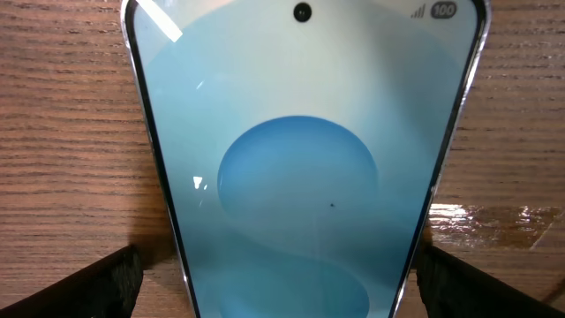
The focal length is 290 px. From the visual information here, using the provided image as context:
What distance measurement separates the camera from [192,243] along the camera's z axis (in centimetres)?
8.3

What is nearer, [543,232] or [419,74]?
[419,74]

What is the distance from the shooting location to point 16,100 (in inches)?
2.82

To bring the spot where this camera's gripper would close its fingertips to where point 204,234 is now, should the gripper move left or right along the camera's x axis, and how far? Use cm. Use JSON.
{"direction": "left", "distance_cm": 2.1}

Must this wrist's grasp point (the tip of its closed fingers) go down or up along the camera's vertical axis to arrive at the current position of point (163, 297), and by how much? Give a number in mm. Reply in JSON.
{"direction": "down", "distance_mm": 18}

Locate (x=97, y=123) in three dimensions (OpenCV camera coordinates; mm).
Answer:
(-49, -10, 75)

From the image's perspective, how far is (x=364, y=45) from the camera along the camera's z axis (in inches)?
2.25

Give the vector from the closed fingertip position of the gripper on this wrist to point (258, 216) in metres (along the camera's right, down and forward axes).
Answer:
(-0.006, -0.018, -0.018)

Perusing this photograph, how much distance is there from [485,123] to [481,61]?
1.7cm

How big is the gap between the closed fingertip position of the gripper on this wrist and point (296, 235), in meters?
0.02

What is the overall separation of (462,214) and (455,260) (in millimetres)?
16

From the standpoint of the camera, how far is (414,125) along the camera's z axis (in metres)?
0.07

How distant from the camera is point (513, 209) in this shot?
0.09 meters

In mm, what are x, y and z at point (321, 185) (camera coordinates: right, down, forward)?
(10, 6, 72)

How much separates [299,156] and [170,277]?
71 mm

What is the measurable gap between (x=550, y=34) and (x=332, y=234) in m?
0.07

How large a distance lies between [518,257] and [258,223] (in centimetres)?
9.2

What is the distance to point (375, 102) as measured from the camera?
0.06 meters

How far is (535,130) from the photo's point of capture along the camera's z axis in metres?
0.08

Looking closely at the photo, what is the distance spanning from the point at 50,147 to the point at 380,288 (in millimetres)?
106

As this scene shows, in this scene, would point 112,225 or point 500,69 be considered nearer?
point 500,69

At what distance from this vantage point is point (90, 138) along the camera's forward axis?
0.08m

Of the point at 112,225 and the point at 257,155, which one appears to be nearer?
the point at 257,155

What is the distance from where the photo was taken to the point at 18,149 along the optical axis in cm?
7.8

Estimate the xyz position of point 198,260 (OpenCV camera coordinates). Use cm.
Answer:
(-2.6, 3.0, 8.6)
